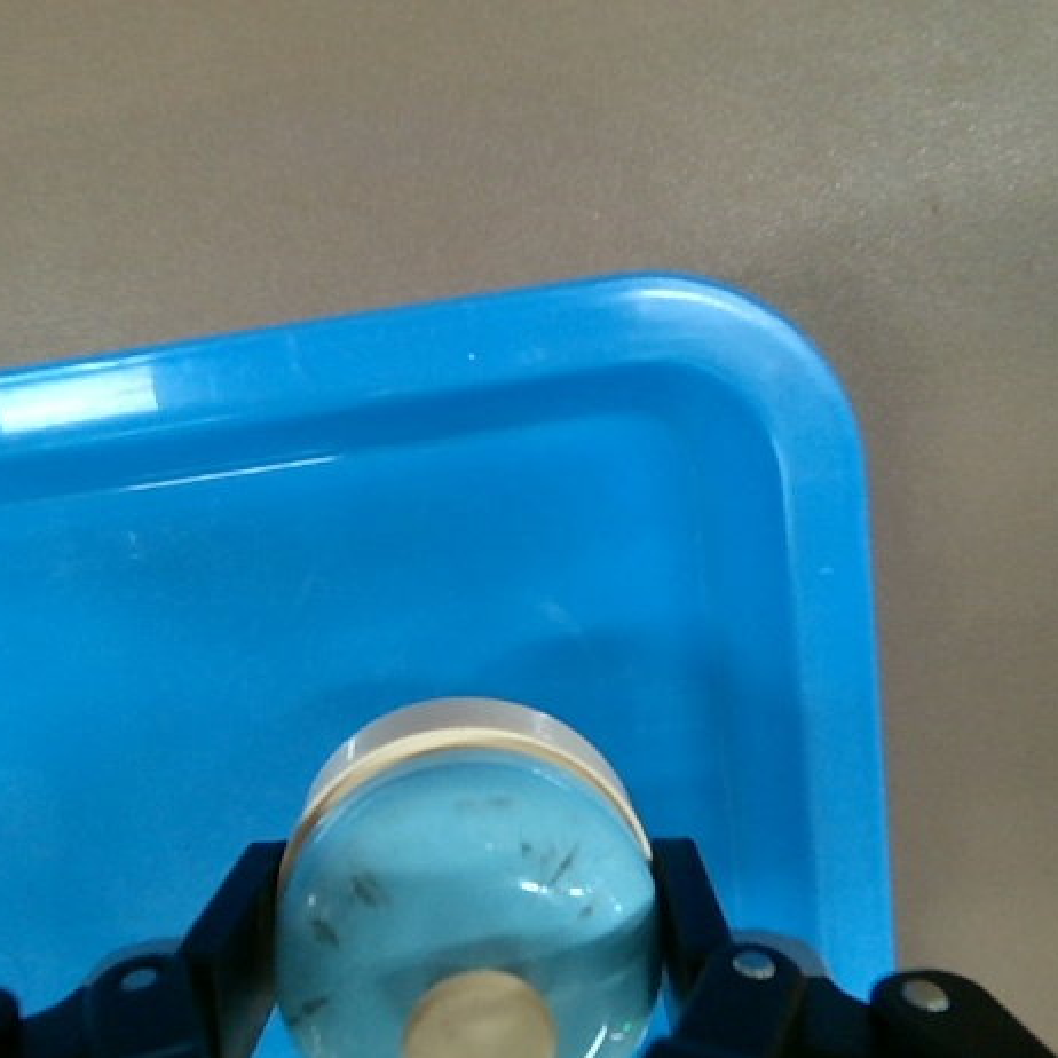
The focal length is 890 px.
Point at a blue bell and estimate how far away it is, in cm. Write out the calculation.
Location: (470, 928)
Edges: (278, 898), (656, 898)
Size in the image = 656 - 278 = 378 px
Actual size ~ 5.4 cm
Distance = focal length * actual size / size in the image = 890 * 5.4 / 378 = 12.7 cm
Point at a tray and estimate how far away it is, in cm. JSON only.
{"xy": [832, 575], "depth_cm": 15.2}
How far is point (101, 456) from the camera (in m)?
0.157
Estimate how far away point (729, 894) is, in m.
0.193
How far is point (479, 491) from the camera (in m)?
0.177
